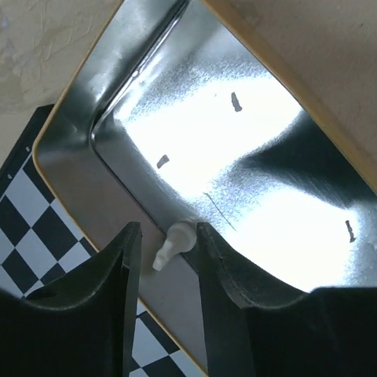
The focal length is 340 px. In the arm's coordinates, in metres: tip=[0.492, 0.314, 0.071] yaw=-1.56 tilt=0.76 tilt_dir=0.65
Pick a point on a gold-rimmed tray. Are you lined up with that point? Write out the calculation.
Gold-rimmed tray: pixel (242, 157)
Where the gripper would land if lowered straight down: (210, 199)
Gap right in the picture: about 0.017 m
Gap up in the picture: about 0.026 m
Picture right, in the arm's axes = (cos(yaw), sin(yaw)) = (cos(-1.56), sin(-1.56)) = (0.011, -1.000)
Picture up, in the arm's axes = (-sin(yaw), cos(yaw)) = (1.000, 0.011)
Move = gap right * picture right + gap up * picture up = 0.017 * (0.011, -1.000) + 0.026 * (1.000, 0.011) = (0.026, -0.017) m
Target = tip + move = (0.492, 0.314) + (0.026, -0.017) = (0.518, 0.297) m
Length of the move = sqrt(0.026^2 + (-0.017)^2) = 0.031 m
Lined up (within 0.02 m)? 0.031 >= 0.02, so no
